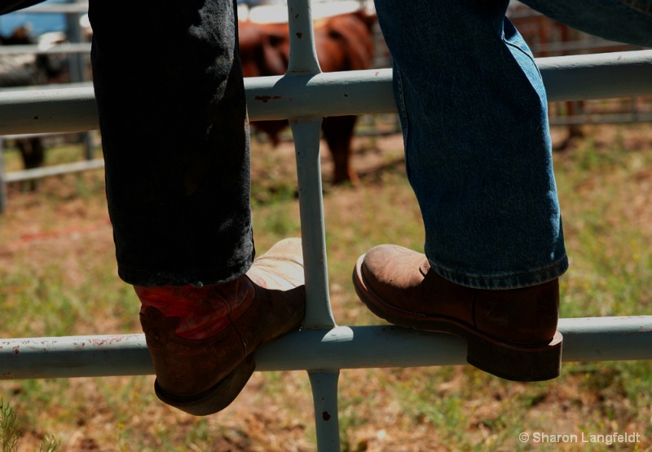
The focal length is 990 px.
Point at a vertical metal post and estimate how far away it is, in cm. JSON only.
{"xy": [313, 223], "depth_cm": 133.3}
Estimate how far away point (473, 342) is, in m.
1.30
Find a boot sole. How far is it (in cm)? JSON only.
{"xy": [475, 339], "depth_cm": 129.3}
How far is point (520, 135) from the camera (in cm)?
119.4
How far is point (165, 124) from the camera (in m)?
1.18
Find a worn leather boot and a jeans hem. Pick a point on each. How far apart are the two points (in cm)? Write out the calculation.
Worn leather boot: at (465, 313), depth ~ 128.0 cm
Jeans hem: at (507, 278), depth ~ 123.1 cm
Offset in the image plane ~ 6.5 cm
Depth offset = 128.0 - 123.1 = 4.9 cm
Total distance = sqrt(offset in the image plane**2 + depth offset**2) = sqrt(6.5**2 + 4.9**2) = 8.1 cm
